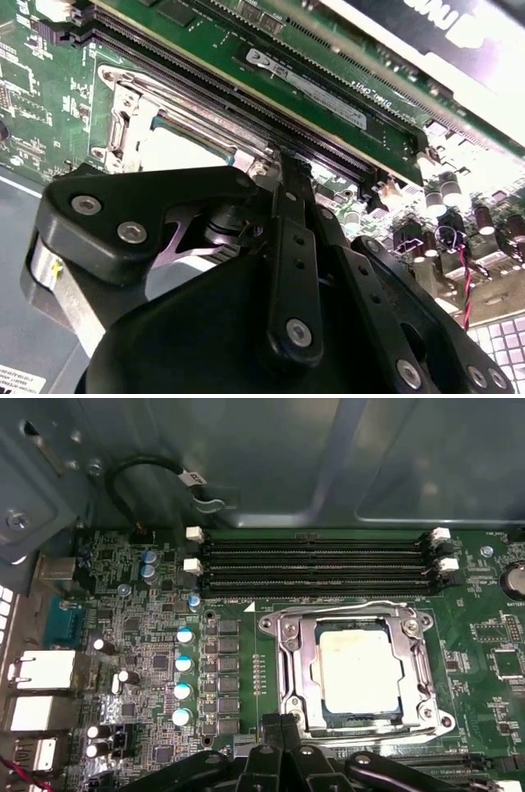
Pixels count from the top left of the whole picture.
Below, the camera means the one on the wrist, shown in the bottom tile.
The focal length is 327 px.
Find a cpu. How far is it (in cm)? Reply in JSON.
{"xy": [358, 671], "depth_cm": 17.1}
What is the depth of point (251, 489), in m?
0.179
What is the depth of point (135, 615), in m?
0.183
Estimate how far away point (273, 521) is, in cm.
20.6
